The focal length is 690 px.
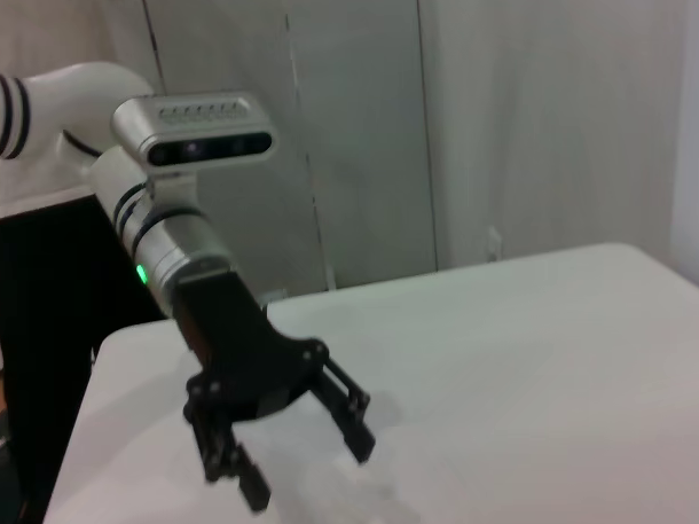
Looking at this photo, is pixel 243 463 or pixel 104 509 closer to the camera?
pixel 243 463

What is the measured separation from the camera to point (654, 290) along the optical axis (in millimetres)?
725

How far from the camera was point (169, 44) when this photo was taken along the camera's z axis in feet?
6.120

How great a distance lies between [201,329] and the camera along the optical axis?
40.6cm

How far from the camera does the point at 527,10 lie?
131.8cm

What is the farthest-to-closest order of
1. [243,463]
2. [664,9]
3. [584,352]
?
1. [664,9]
2. [584,352]
3. [243,463]

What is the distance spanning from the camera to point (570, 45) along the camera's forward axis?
1.185 meters

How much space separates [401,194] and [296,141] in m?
0.398

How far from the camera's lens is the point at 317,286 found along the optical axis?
2323 mm

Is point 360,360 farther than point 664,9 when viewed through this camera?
No

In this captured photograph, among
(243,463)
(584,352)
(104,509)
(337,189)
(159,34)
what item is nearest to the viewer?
(243,463)

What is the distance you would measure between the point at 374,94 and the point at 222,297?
5.781 ft

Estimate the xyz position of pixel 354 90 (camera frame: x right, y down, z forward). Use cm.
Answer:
(1.6, -51.5, 208.3)

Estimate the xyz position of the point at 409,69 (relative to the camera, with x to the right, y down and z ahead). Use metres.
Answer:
(0.182, -0.581, 2.100)

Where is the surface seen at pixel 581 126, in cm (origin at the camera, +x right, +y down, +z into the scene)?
(39.7, -23.2, 119.4)

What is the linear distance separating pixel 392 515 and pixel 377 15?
1.779 meters

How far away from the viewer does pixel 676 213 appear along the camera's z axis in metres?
0.831

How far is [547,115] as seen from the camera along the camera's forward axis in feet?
4.326

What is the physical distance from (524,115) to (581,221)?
285mm

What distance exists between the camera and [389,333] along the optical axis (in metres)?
0.690

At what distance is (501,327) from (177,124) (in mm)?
405

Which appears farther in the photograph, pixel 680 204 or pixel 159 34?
pixel 159 34

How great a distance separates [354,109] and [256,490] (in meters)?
1.841
